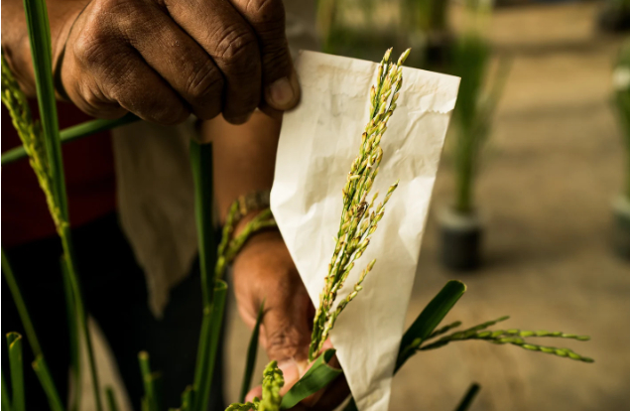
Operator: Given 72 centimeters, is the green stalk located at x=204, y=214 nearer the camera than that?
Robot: Yes
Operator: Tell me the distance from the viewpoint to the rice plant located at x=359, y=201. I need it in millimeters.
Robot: Roughly 439 millimeters
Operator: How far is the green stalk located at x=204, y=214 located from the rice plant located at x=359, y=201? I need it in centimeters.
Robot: Roughly 13.3 centimeters
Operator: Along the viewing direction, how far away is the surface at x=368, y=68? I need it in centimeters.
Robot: Roughly 47.7 centimeters
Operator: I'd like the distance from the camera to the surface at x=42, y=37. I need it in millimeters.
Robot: Roughly 465 millimeters
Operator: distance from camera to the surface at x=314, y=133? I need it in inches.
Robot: Roughly 19.2 inches
